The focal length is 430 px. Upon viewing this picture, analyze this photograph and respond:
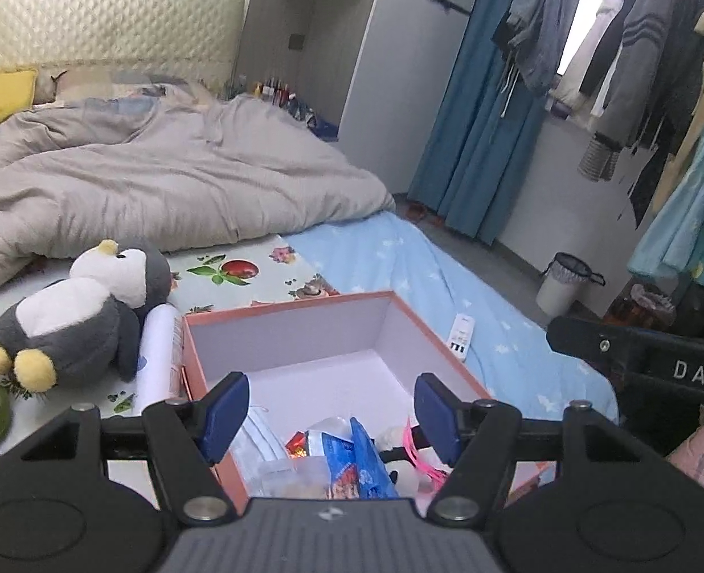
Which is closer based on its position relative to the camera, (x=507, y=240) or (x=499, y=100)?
(x=499, y=100)

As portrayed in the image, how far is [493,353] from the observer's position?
75.5 cm

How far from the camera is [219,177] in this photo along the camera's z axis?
898 mm

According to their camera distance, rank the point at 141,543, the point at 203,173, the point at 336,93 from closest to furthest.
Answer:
the point at 141,543
the point at 203,173
the point at 336,93

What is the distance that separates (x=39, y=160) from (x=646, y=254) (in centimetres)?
158.8

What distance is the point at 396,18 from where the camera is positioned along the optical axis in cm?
177.1

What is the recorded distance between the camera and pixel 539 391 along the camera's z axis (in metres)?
0.697

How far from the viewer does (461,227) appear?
2495 mm

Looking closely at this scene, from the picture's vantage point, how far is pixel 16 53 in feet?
3.711

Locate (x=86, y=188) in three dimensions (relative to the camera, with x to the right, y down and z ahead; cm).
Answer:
(-48.1, -17.8, 65.3)

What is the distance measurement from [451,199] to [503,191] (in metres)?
0.326

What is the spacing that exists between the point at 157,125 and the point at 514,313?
1.015 m

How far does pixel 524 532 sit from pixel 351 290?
76.0 centimetres

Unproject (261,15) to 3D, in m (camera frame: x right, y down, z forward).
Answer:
(-0.438, -1.350, 1.784)

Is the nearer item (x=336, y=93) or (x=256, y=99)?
(x=256, y=99)

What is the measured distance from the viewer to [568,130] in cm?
202.1

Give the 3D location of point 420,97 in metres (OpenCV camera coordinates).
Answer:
(0.395, -1.063, 2.223)

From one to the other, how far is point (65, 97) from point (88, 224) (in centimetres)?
111.1

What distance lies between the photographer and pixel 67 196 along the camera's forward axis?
60.5cm

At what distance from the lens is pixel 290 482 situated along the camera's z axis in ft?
1.314

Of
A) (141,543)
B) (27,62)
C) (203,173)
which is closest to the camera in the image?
(141,543)

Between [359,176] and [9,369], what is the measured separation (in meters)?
1.016

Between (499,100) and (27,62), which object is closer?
(27,62)
